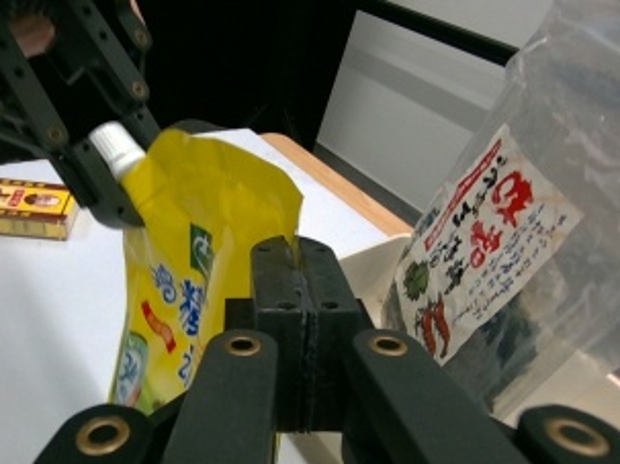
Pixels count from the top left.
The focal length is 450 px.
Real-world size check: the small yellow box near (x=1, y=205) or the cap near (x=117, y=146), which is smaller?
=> the cap
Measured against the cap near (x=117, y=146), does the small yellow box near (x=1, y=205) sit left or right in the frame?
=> left
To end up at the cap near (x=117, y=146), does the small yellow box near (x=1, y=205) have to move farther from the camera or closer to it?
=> closer
